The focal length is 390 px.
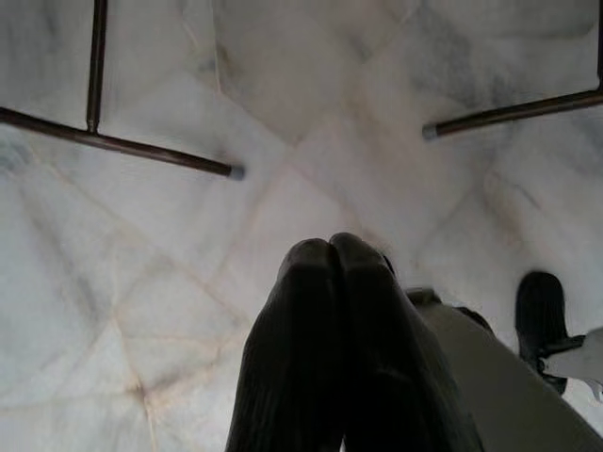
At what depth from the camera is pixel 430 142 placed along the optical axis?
24.31 inches

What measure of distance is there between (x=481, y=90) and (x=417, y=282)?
1.071 feet

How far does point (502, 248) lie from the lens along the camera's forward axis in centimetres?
60.8

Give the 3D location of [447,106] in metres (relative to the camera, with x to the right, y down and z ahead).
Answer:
(0.234, -0.189, 0.616)

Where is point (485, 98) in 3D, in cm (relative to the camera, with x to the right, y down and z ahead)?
(29.5, -20.2, 61.2)

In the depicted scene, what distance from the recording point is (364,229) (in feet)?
2.043

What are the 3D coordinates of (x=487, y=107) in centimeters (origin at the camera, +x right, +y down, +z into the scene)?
(29.8, -18.7, 61.2)

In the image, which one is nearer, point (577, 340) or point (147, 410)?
point (577, 340)

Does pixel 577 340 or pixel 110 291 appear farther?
pixel 110 291

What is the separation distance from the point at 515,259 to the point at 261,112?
0.479 m

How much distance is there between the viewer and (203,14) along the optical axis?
0.643 metres

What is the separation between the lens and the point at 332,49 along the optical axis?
627mm

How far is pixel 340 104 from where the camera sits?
62.7 cm

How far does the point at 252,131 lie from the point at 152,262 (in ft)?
0.919

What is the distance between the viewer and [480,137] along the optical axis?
613 millimetres

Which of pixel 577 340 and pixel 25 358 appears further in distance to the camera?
pixel 25 358

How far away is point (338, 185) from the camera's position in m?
0.627

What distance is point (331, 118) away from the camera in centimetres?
62.9

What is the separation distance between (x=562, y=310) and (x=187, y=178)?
64.0cm

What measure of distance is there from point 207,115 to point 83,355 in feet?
1.529

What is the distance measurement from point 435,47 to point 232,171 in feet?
1.276
